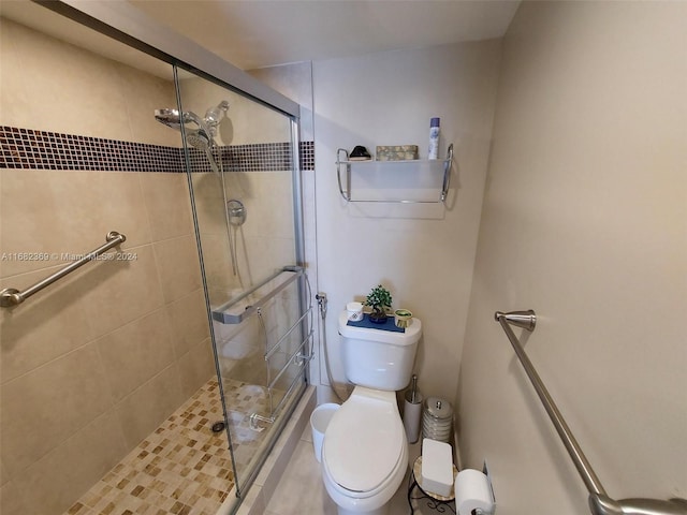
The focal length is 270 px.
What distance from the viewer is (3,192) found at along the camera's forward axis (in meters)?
1.05

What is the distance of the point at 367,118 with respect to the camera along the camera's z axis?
57.1 inches

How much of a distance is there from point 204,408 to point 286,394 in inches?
26.4

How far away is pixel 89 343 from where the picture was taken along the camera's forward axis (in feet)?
4.46

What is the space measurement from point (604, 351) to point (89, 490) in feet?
7.40

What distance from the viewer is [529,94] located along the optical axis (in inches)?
34.4

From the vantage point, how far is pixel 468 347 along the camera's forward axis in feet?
4.77

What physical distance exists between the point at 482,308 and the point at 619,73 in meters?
0.97

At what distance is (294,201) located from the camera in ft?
5.50

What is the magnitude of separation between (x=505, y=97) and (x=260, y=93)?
1.09 meters

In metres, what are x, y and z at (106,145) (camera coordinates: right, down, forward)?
(-1.22, -0.58, 1.39)

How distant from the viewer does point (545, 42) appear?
30.6 inches

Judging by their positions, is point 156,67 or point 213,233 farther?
point 156,67

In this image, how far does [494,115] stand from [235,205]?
131 cm

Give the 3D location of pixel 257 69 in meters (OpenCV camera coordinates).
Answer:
(-0.50, -1.10, 1.57)

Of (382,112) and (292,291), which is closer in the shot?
(382,112)

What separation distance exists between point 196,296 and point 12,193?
109 cm

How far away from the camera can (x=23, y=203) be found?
110 centimetres

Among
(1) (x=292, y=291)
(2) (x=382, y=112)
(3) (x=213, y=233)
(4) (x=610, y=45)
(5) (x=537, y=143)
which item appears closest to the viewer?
(4) (x=610, y=45)

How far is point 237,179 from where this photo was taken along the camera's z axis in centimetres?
131

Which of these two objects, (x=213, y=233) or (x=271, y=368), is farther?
(x=271, y=368)

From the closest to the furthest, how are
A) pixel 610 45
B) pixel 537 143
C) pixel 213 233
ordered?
1. pixel 610 45
2. pixel 537 143
3. pixel 213 233

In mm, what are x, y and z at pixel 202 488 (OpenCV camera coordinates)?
(-745, 1221, 1425)
